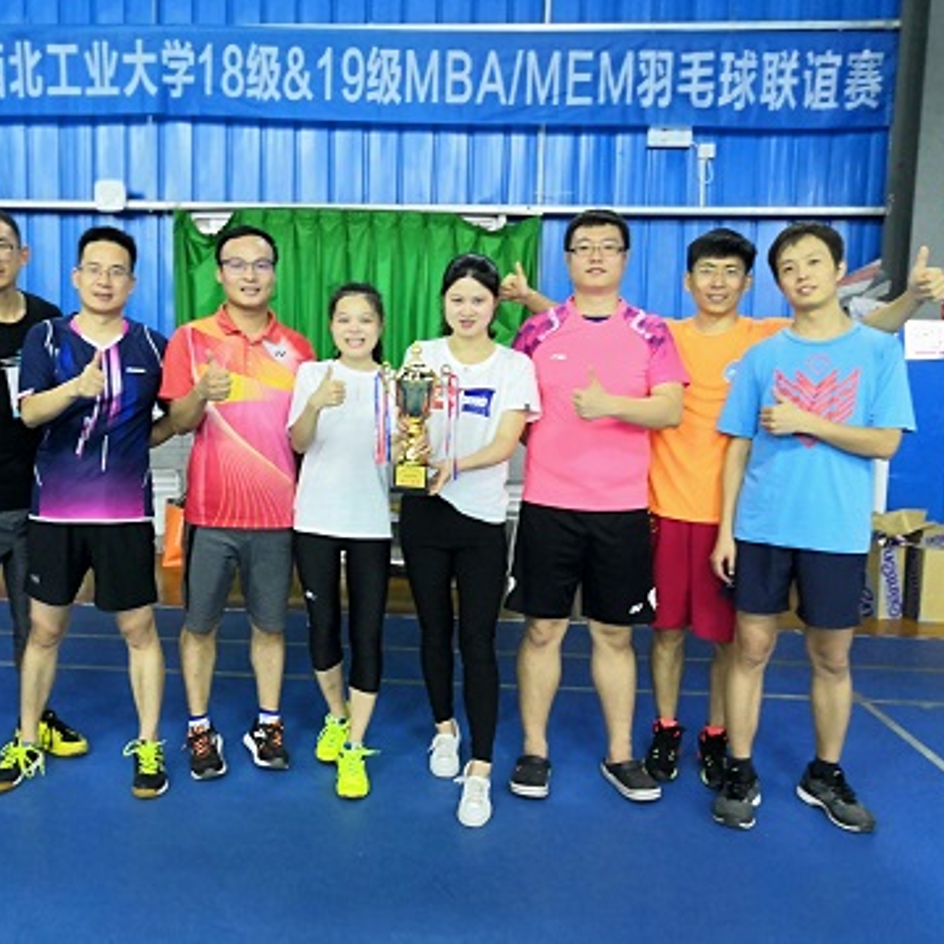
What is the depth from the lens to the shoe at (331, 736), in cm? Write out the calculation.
Edge pixels: (341, 717), (322, 763)
True size across the line of sight: about 17.0 cm
Apparent size = sqrt((341 - 322)^2 + (763 - 717)^2) = 50 px
Focal length: about 1020 px
Distance = focal length * true size / apparent size = 1020 * 17.0 / 50 = 346.8 cm
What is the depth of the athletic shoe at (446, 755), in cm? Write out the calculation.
Edge pixels: (443, 731), (444, 779)
True size across the line of sight: about 15.8 cm
Apparent size = sqrt((444 - 443)^2 + (779 - 731)^2) = 48 px
Distance = focal length * true size / apparent size = 1020 * 15.8 / 48 = 335.8 cm
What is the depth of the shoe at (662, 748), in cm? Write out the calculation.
Edge pixels: (667, 724), (659, 783)
True size across the line of sight: about 19.7 cm
Apparent size = sqrt((667 - 659)^2 + (783 - 724)^2) = 60 px
Distance = focal length * true size / apparent size = 1020 * 19.7 / 60 = 334.9 cm
